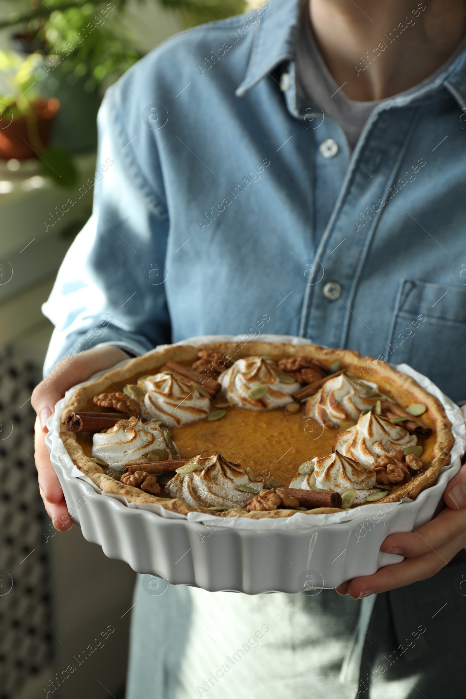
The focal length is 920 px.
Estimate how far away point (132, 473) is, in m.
0.576
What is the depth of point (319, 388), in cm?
66.7
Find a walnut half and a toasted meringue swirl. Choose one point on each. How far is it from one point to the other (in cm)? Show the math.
Walnut half: at (272, 500), depth ≈ 54.8 cm
Toasted meringue swirl: at (212, 484), depth ≈ 56.2 cm
Difference in the image plane ≈ 3.7 cm
Depth difference = 56.2 - 54.8 = 1.4 cm
Straight-line distance = sqrt(difference in the image plane^2 + depth difference^2) = sqrt(3.7^2 + 1.4^2) = 4.0 cm
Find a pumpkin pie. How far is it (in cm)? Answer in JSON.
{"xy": [256, 431], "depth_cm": 63.8}
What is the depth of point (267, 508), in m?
0.544
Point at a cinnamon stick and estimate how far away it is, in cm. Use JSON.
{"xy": [155, 465], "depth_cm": 58.1}
